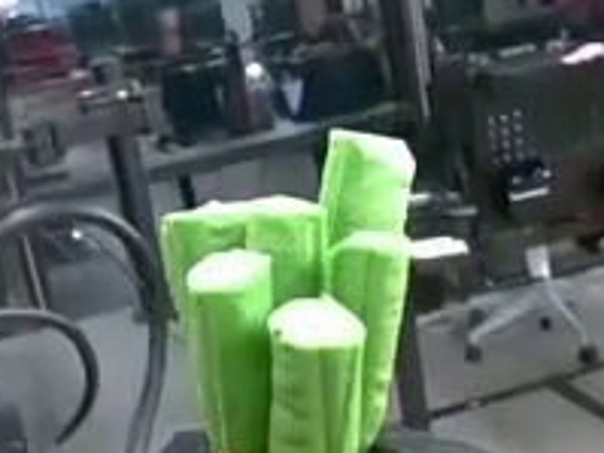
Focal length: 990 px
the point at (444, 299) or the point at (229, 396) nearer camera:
the point at (229, 396)
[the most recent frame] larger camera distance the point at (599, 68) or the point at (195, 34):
the point at (195, 34)
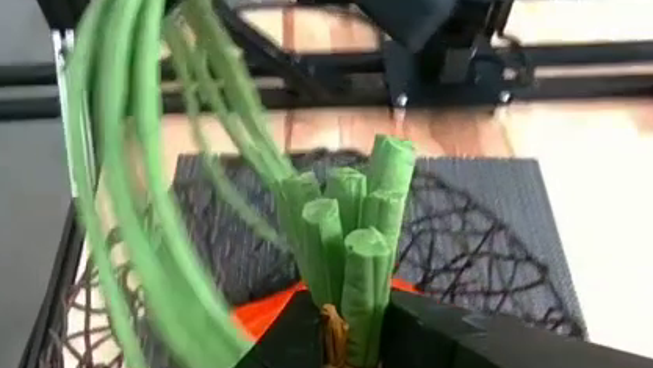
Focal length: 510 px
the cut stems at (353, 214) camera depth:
0.11 m
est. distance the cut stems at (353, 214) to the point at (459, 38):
0.44 m
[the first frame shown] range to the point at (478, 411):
3.31 m
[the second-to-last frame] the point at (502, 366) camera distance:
3.62 m
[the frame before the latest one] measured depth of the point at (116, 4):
3.67 m
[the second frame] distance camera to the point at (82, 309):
0.40 m
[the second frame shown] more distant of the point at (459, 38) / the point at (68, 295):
the point at (459, 38)
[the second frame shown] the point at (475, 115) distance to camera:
0.56 m
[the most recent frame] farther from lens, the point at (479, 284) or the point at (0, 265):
the point at (0, 265)
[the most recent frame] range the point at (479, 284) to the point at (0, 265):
1.38 m
